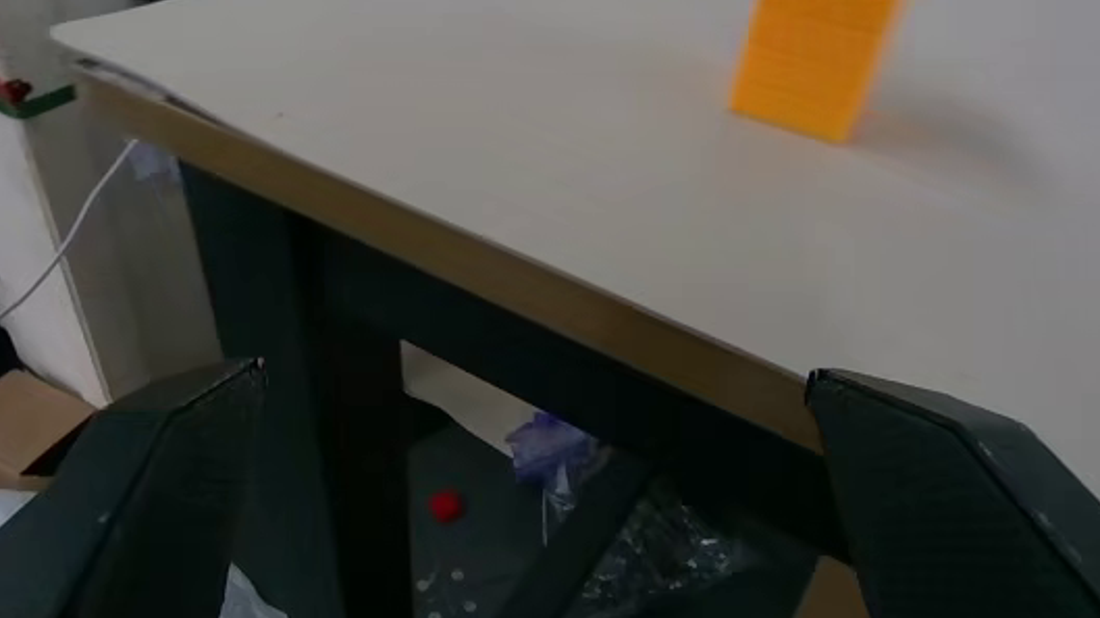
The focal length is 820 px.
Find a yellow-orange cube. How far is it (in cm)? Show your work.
Pixel: (822, 32)
Edges: (755, 4), (885, 48)
Size in the image = sqrt((885 - 755)**2 + (48 - 4)**2) = 137 px
Physical size ~ 3.4 cm
Distance from the camera = focal length * physical size / size in the image = 820 * 3.4 / 137 = 20.4 cm
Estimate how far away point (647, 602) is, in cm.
91.2
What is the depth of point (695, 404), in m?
0.188
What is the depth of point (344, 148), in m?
0.220
